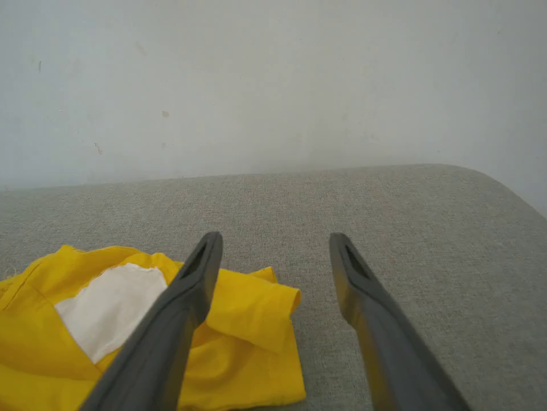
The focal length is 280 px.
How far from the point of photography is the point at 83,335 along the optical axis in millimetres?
163

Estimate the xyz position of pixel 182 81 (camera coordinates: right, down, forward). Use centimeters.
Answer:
(-12.7, -17.0, 38.8)

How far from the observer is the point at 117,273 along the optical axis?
0.196 meters

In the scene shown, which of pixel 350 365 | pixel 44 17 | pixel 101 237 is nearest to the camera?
pixel 350 365

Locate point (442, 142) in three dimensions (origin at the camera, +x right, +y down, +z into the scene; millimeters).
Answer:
(268, -100, 443)

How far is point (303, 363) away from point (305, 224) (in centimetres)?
12.9

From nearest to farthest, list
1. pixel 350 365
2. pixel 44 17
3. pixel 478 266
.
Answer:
pixel 350 365
pixel 478 266
pixel 44 17

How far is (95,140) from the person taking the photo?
441 millimetres

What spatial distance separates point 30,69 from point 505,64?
2.139 feet

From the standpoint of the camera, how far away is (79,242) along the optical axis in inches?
10.41

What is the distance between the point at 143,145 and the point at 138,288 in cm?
32.4

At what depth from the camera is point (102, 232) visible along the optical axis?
0.909 feet

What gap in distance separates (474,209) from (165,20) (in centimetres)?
41.6

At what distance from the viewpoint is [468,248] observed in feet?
0.791

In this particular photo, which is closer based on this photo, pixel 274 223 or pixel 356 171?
pixel 274 223

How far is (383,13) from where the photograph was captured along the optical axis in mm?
339

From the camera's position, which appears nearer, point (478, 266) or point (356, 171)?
point (478, 266)

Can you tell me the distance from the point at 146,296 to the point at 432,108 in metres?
0.438

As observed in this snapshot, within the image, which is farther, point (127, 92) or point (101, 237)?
point (127, 92)

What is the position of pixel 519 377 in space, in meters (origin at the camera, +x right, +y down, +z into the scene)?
(0.142, 0.099, 0.155)

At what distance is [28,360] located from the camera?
155mm

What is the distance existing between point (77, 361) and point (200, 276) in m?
0.133

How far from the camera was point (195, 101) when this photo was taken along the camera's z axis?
40.5 cm
